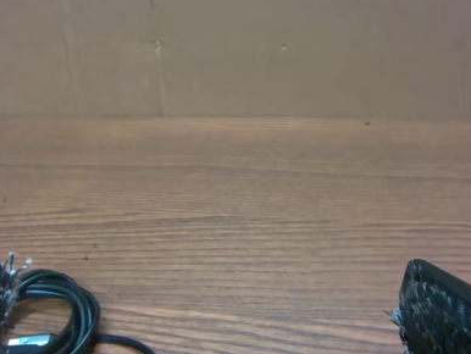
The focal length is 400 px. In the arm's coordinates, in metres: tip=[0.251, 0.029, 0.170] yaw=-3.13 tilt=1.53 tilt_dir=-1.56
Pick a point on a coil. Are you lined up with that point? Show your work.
Coil: at (61, 307)
Going straight down, the gripper lands: below the picture
Error right in the picture ≈ -0.128 m
Error up in the picture ≈ 0.148 m
Picture right, in the arm's axes = (cos(yaw), sin(yaw)) = (cos(-3.13), sin(-3.13)) = (-1.000, -0.012)
Picture up, in the arm's axes = (-sin(yaw), cos(yaw)) = (0.012, -1.000)
Move = error right * picture right + error up * picture up = -0.128 * (-1.000, -0.012) + 0.148 * (0.012, -1.000) = (0.130, -0.146) m
Target = tip + move = (0.251, 0.029) + (0.130, -0.146) = (0.381, -0.117) m
Distance to move = sqrt(0.130^2 + (-0.146)^2) = 0.195 m
Lined up (within 0.02 m)? 0.195 >= 0.02, so no
